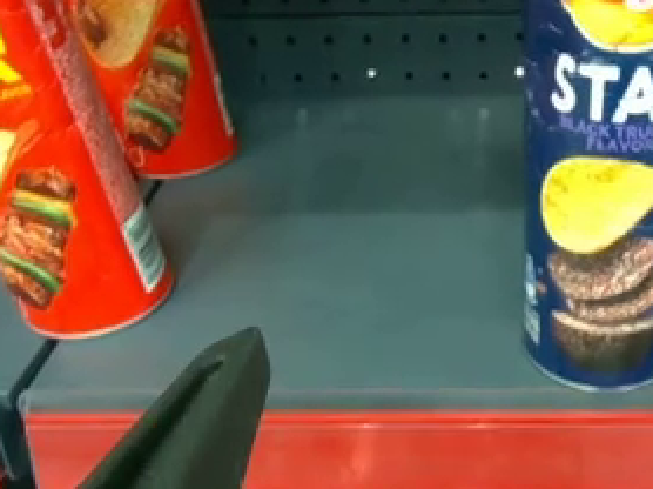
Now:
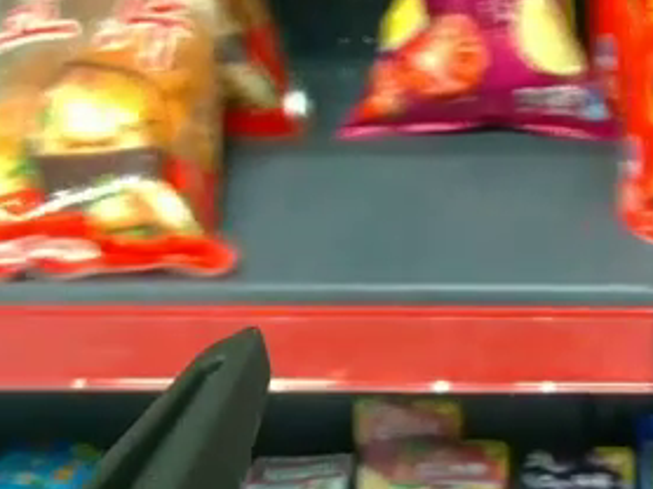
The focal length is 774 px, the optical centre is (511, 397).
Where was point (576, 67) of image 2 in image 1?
hidden
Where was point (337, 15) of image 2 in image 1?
out of view
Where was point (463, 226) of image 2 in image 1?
out of view
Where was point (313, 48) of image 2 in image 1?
out of view
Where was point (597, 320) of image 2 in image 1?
out of view
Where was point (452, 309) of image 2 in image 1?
out of view
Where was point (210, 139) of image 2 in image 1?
out of view
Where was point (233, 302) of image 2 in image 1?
out of view
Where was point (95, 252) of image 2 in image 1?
out of view
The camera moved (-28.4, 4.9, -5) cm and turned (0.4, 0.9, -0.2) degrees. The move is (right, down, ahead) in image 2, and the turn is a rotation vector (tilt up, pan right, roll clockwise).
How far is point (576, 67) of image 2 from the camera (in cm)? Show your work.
Match in image 1: hidden, so can't triangulate
Depth by eye ~ 44.9 cm
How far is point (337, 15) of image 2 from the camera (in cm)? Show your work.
Match in image 1: out of view, so can't triangulate
Depth by eye ~ 52.8 cm
